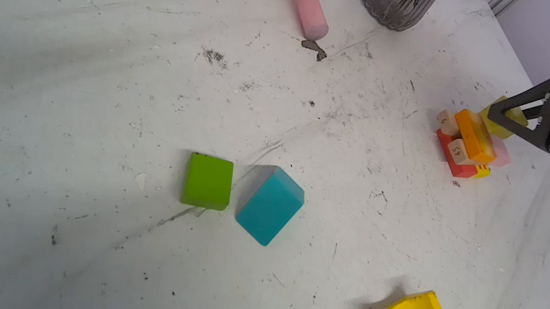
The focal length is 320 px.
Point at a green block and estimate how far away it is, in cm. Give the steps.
Pixel: (208, 185)
Edges: (203, 207), (215, 157)
Apparent size = √((215 − 203)² + (207 − 157)²) = 51 px
Real size ≈ 3.2 cm
Depth = focal length × real size / apparent size = 320 × 3.2 / 51 = 20.1 cm
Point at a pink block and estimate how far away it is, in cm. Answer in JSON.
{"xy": [503, 159], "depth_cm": 36.8}
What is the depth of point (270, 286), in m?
0.217
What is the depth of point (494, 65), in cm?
60.6
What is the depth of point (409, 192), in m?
0.329
